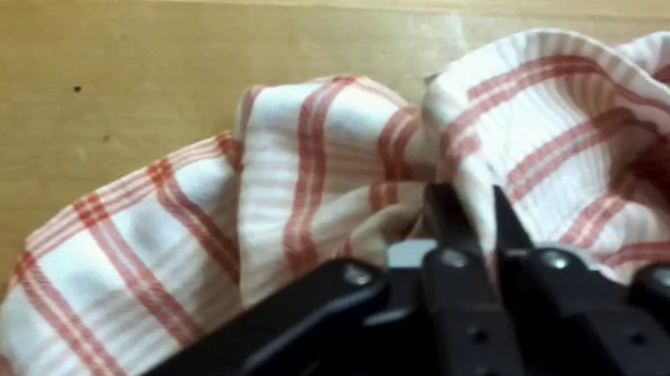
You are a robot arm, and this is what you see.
<question>What's the range from the camera to the spot at (544, 47) (cm)? Just the number.</question>
<answer>19.2</answer>
<question>depth from camera for the spot at (453, 305)
Report lengths in cm. Just the number.</question>
<answer>10.8</answer>
<question>From the camera, how far is the spot at (361, 115) (cm)? Just the number.</question>
<answer>19.6</answer>
